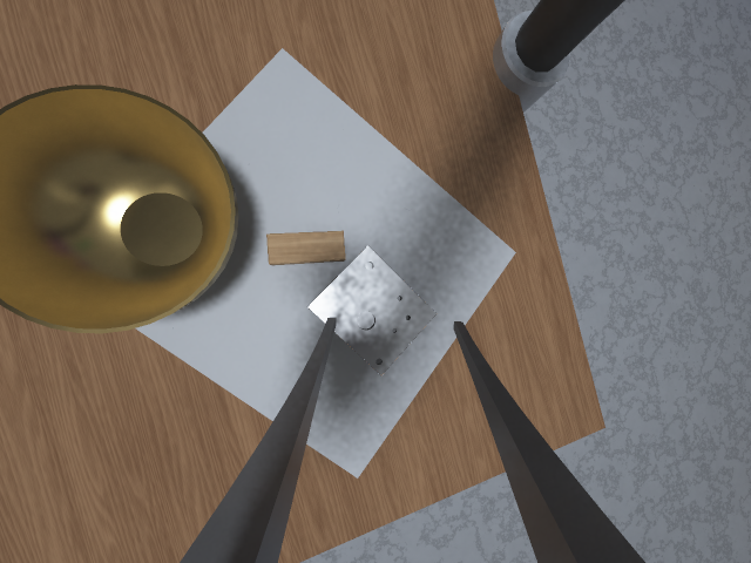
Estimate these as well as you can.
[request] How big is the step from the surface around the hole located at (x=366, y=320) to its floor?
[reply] around 0.007 m
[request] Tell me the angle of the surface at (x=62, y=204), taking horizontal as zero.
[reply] around 51 degrees
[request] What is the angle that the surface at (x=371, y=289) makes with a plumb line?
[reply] around 90 degrees
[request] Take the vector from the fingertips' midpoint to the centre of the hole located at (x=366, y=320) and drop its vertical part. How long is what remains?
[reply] around 0.012 m
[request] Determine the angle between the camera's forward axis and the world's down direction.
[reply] around 10 degrees
